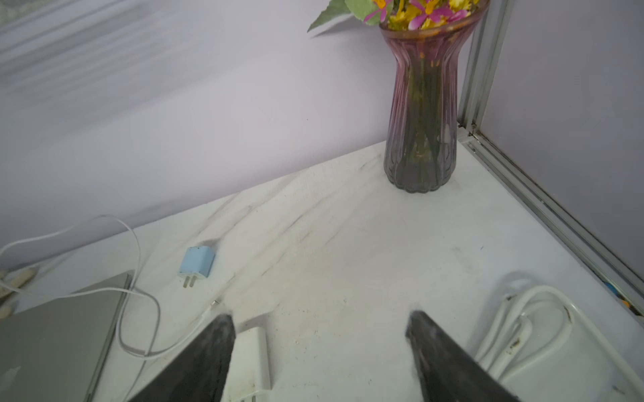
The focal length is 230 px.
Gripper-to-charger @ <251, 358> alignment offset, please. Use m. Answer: left: 0.08 m and down: 0.19 m
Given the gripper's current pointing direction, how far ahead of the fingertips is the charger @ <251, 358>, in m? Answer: 0.10 m
